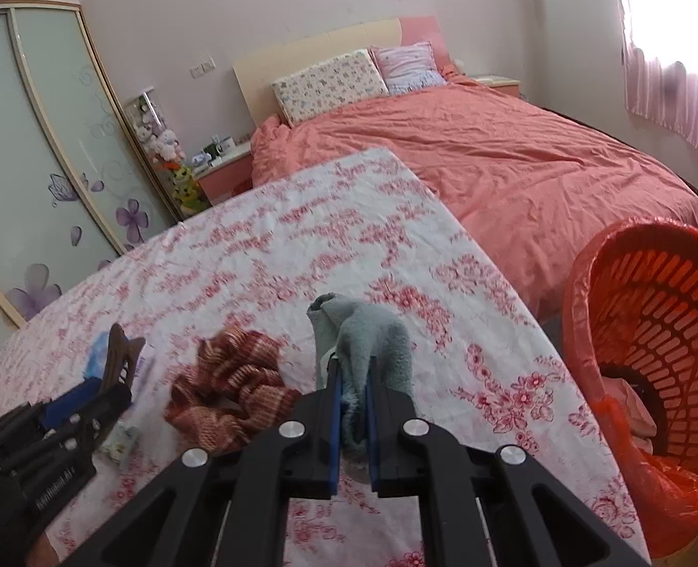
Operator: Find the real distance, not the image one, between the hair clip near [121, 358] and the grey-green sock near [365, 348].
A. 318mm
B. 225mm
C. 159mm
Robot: C
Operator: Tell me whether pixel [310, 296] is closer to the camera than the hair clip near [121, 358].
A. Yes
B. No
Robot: B
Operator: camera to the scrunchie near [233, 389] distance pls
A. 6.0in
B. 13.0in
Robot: A
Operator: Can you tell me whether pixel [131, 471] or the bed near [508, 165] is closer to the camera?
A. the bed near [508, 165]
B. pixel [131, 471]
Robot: B
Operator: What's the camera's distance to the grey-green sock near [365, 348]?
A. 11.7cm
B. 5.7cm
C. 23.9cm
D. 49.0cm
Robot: A
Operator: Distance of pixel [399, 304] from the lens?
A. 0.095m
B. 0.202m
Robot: B
